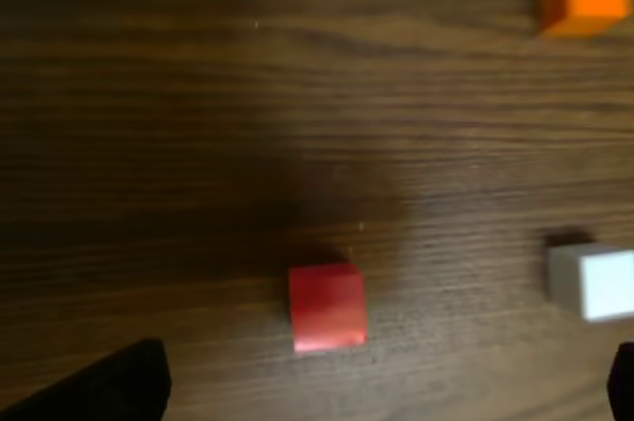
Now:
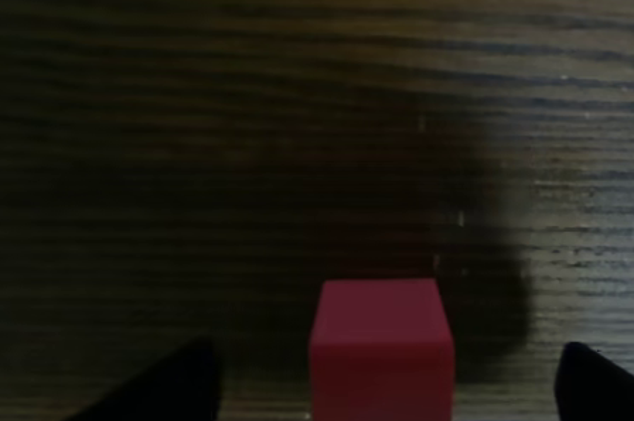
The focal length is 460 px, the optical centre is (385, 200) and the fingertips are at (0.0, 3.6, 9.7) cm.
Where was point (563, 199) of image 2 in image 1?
[414, 211]
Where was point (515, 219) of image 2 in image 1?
[391, 223]
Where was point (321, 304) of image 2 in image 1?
[292, 271]
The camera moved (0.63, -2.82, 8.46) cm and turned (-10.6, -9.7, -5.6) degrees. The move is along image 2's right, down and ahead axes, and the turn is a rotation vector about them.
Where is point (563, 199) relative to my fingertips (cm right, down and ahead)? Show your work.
Same point in image 1: (414, 211)
Lens distortion: small
With the camera's turn undone = (414, 211) rotated by (10.6, 9.7, 5.6) degrees = (498, 131)
Shift in y = 131 - 199 = -68 px
Pixels from centre = 131 - 200 = -69 px
Depth = (focal length * move down - pixels from centre * move ahead) / shift = (460 * (-2.82) - (-69) * 8.46) / (-68) = (-1297.2 - (-583.74)) / (-68) = -713.46 / (-68) = 10.5 cm
Right of the camera = (x - centre x) * depth / focal length = (563 - 385) * 10.5 / 460 = 4.1 cm
Down from the camera = (y - centre y) * depth / focal length = (199 - 200) * 10.5 / 460 = 0.0 cm
From the fingertips = (right, down, depth) - fingertips = (4.1, 0.0, 10.5) - (0.0, 3.6, 9.7) = (4.1, -3.6, 0.8) cm
Between the fingers? no
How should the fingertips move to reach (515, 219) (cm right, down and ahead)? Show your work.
Same point in image 1: (391, 223)
Lens distortion: small
With the camera's turn undone = (391, 223) rotated by (10.6, 9.7, 5.6) degrees = (472, 141)
Shift in y = 141 - 219 = -78 px
Pixels from centre = 141 - 200 = -59 px
Depth = (focal length * move down - pixels from centre * move ahead) / shift = (460 * (-2.82) - (-59) * 8.46) / (-78) = (-1297.2 - (-499.14)) / (-78) = -798.06 / (-78) = 10.2 cm
Right of the camera = (x - centre x) * depth / focal length = (515 - 385) * 10.2 / 460 = 2.9 cm
Down from the camera = (y - centre y) * depth / focal length = (219 - 200) * 10.2 / 460 = 0.4 cm
From the fingertips = (right, down, depth) - fingertips = (2.9, 0.4, 10.2) - (0.0, 3.6, 9.7) = (2.9, -3.2, 0.5) cm
Between the fingers? no
